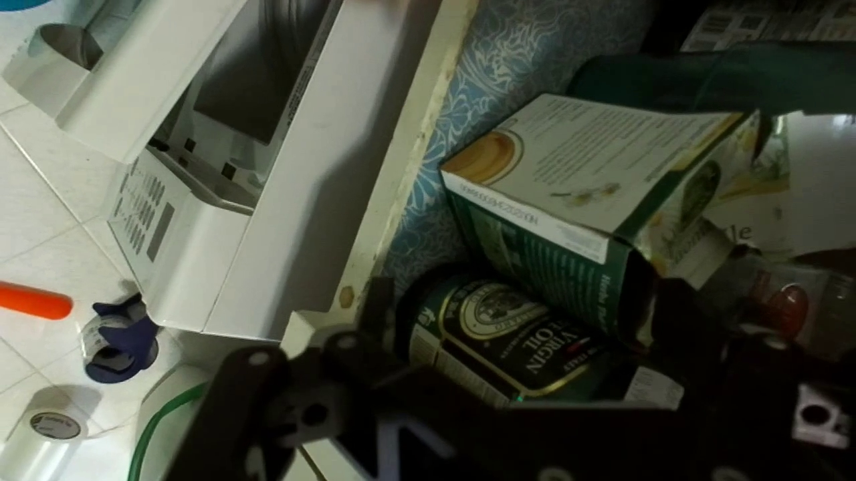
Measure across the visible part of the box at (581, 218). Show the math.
Real span ≈ 12.0 cm
Endpoints: (452, 207), (719, 231)
Span in the image = √((719 − 452)² + (231 − 207)²) = 268 px
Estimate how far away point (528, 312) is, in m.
0.216
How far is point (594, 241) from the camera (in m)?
0.175
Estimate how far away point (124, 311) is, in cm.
49.5
